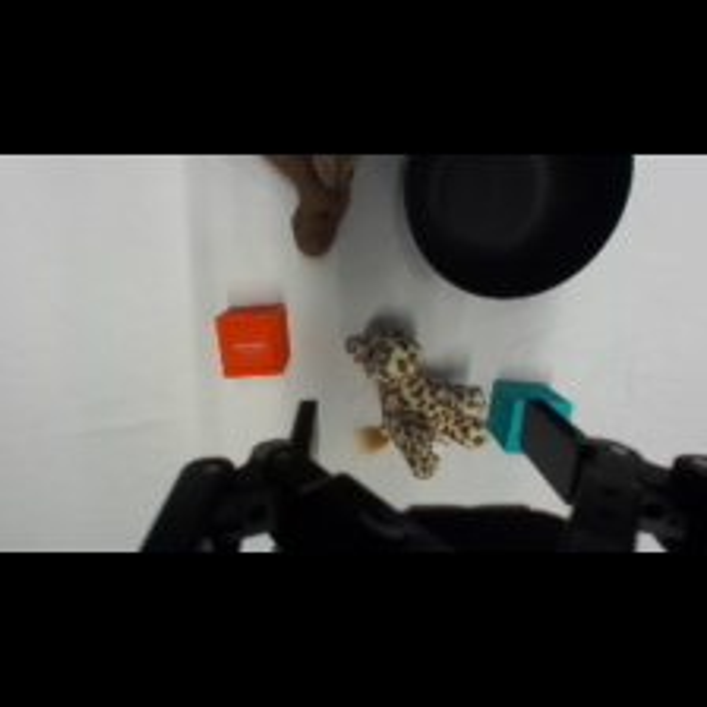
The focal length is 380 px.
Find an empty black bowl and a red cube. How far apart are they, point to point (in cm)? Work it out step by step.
Empty black bowl: at (516, 222), depth ≈ 36.0 cm
Red cube: at (254, 339), depth ≈ 33.6 cm
Gap across the image ≈ 26.5 cm
Depth gap = 36.0 − 33.6 = 2.4 cm
Straight-line distance = √(gap across the image² + depth gap²) = √(26.5² + 2.4²) = 26.6 cm
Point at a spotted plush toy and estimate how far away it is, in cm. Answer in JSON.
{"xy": [415, 399], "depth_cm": 35.6}
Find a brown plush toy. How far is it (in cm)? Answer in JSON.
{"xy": [320, 197], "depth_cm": 31.1}
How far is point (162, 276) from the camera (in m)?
0.369
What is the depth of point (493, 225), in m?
0.360
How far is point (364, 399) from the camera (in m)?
0.410
